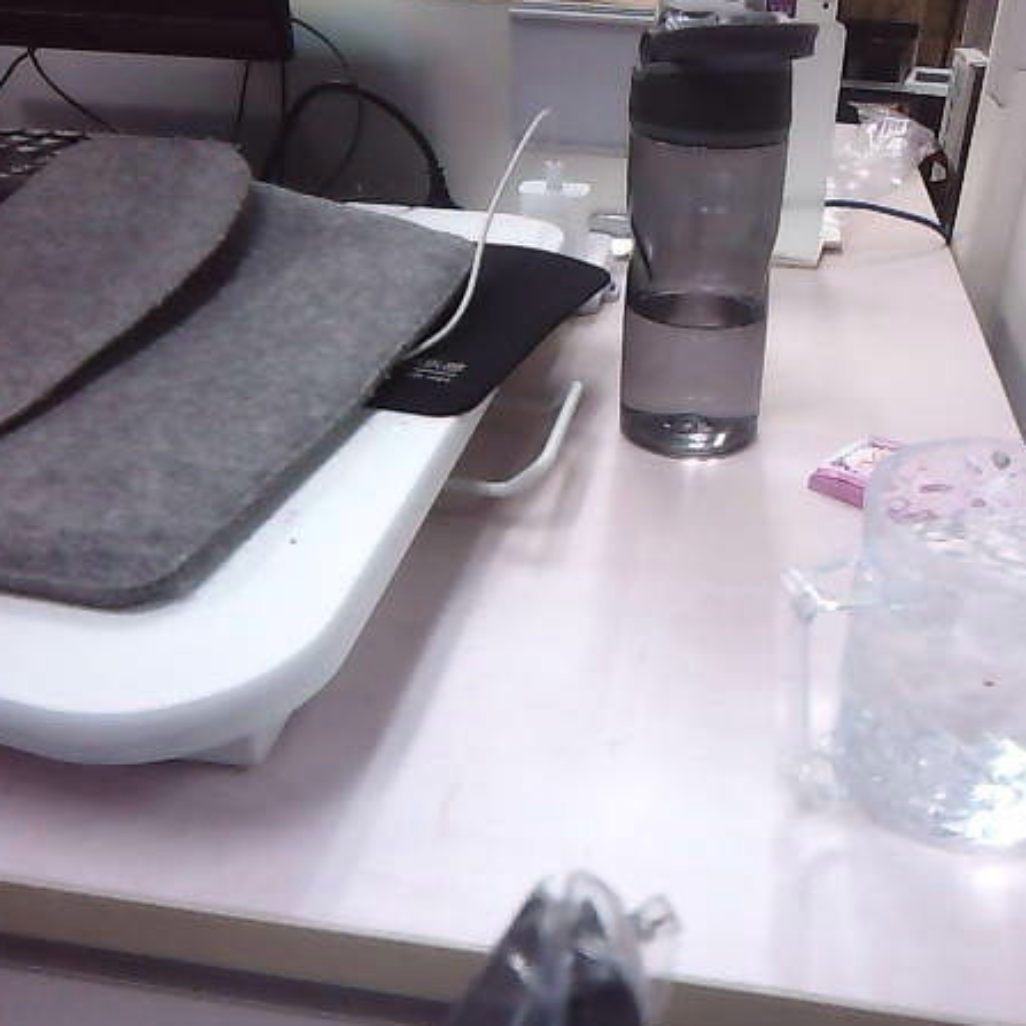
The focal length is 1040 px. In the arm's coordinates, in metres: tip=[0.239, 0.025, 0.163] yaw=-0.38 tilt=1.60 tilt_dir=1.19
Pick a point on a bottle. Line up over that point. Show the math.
Bottle: pixel (712, 81)
Going straight down, the gripper lands: below the image
Error right in the image ≈ 0.030 m
Error up in the image ≈ 0.385 m
Image right, in the arm's axes = (cos(yaw), sin(yaw)) = (cos(-0.38), sin(-0.38)) = (0.929, -0.371)
Image up, in the arm's axes = (-sin(yaw), cos(yaw)) = (0.371, 0.929)
Move = error right × image right + error up × image up = 0.030 × (0.929, -0.371) + 0.385 × (0.371, 0.929) = (0.171, 0.347) m
Target = tip + move = (0.239, 0.025) + (0.171, 0.347) = (0.410, 0.372) m
Length of the move = √(0.171² + 0.347²) = 0.387 m
Lined up before moving (within 0.02 m)? 0.387 ≥ 0.02, so no
